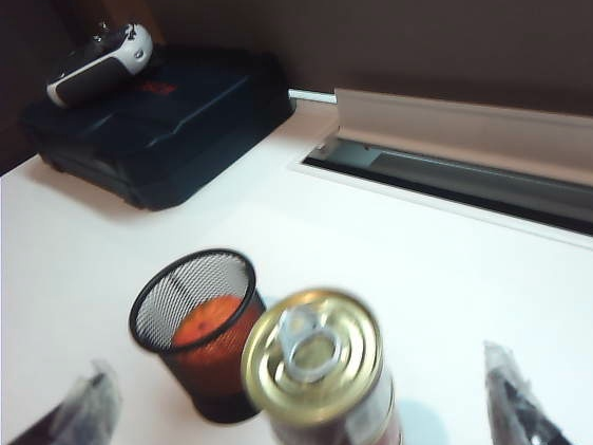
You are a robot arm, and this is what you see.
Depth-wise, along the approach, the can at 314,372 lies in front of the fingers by 0.053 meters.
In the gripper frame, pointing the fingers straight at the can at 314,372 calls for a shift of 0.003 meters left and 0.066 meters down.
